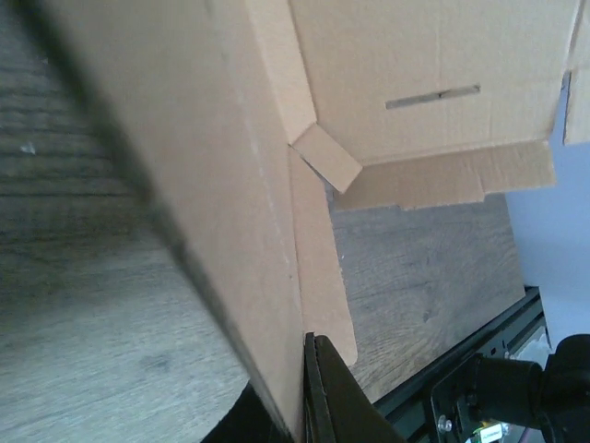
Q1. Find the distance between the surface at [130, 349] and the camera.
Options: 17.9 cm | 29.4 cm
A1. 17.9 cm

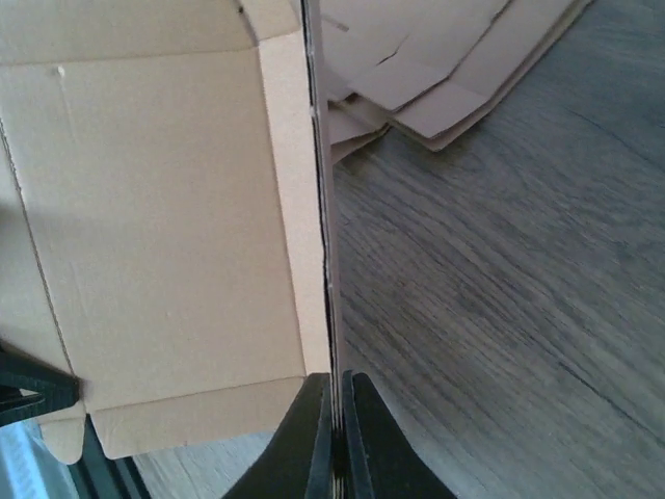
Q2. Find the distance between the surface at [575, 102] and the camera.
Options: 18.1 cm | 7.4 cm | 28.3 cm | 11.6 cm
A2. 28.3 cm

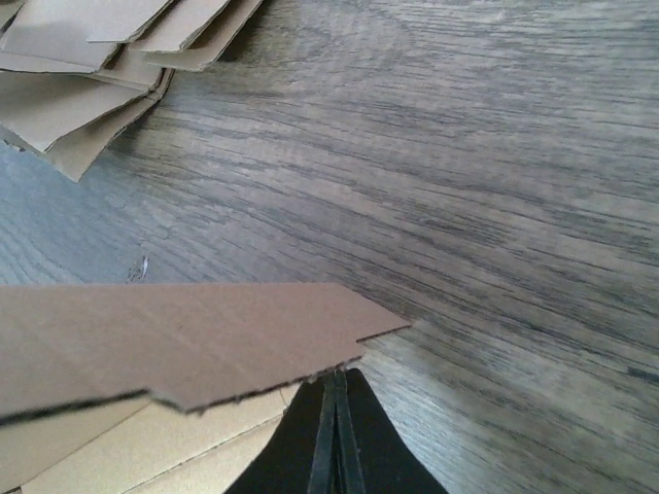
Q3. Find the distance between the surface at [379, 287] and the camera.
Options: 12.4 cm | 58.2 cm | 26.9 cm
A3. 12.4 cm

